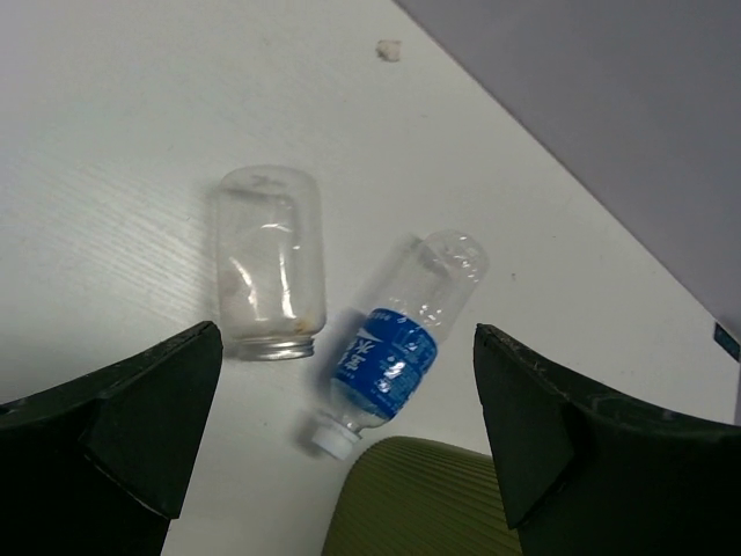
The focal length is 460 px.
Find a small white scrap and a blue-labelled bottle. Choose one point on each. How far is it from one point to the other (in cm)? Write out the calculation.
Small white scrap: pixel (387, 49), depth ≈ 43.0 cm
Blue-labelled bottle: pixel (391, 352), depth ≈ 33.9 cm
Difference in the image plane ≈ 27.4 cm
Depth difference = 43.0 - 33.9 = 9.1 cm
Straight-line distance = √(difference in the image plane² + depth difference²) = √(27.4² + 9.1²) = 28.9 cm
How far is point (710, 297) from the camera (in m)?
0.702
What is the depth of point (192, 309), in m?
0.324
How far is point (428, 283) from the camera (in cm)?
43.7
